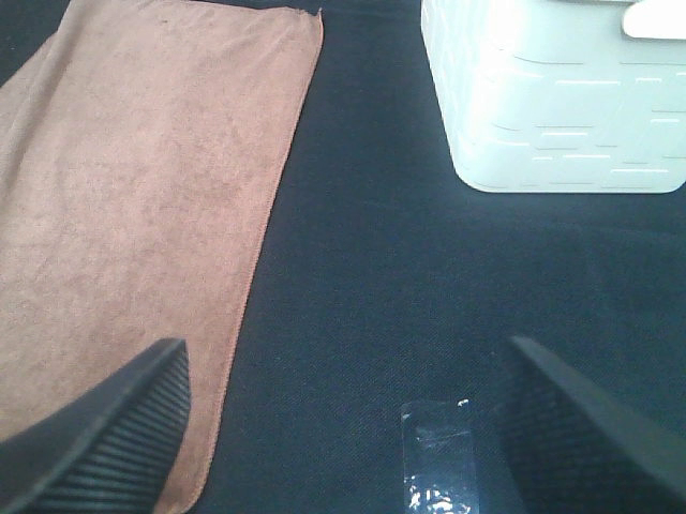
Quick one: is the white bin seen at (558, 102) leftward of the tool tip? (yes/no)
No.
Up or down in the image to point at the white bin seen at (558, 102)?
Shift up.
Could you estimate how far the white bin seen at (558, 102) is from the camera?
Somewhere near 15.9 in.
